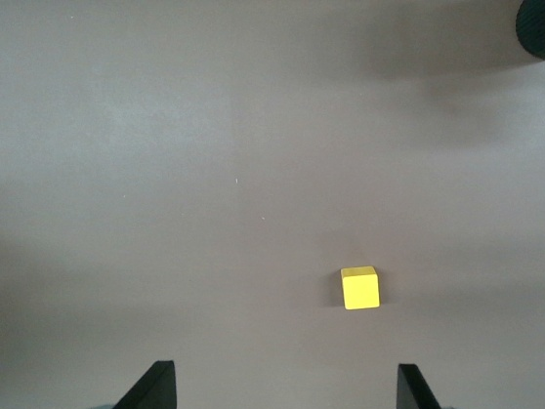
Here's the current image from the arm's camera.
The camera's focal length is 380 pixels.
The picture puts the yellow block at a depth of 54 cm.
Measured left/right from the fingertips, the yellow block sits 8 cm right.
